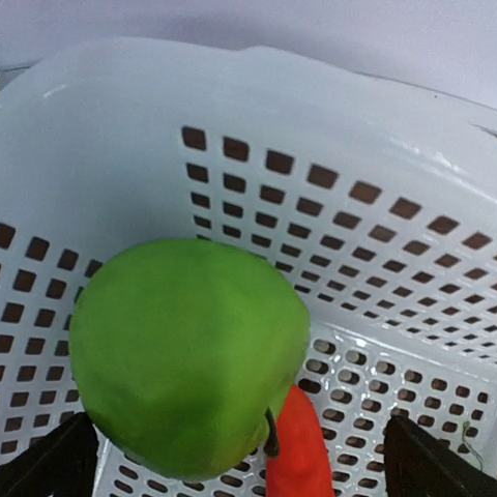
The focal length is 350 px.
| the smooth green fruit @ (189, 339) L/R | left |
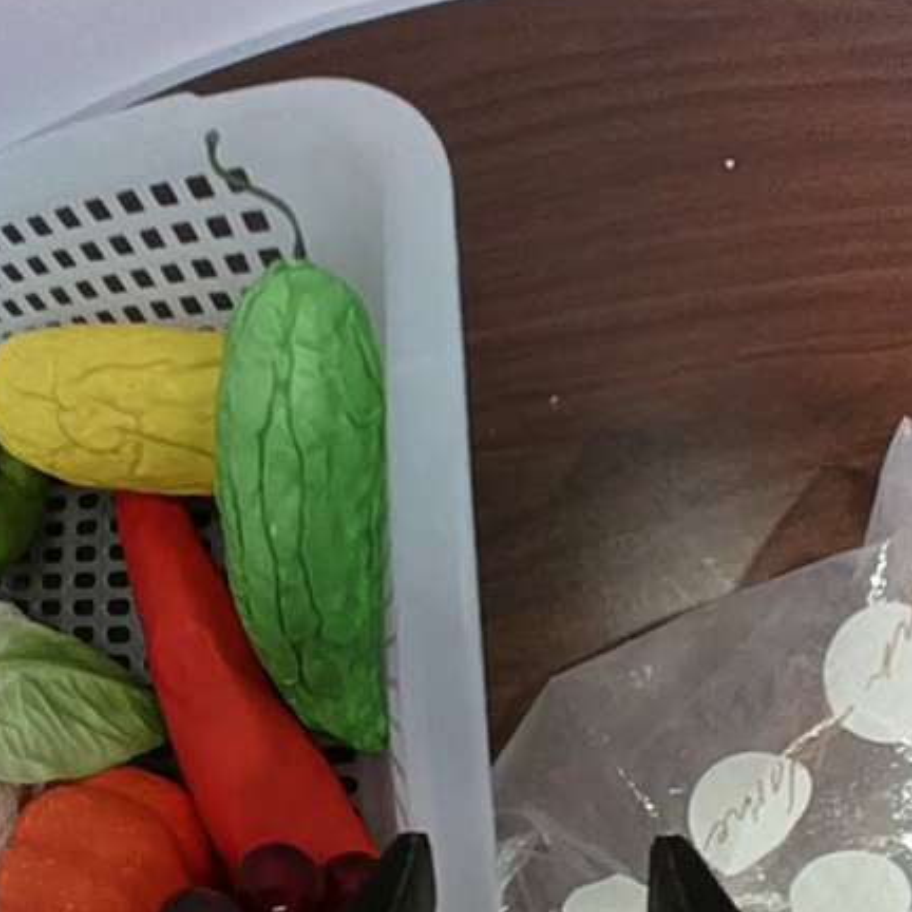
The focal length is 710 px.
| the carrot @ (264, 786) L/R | left |
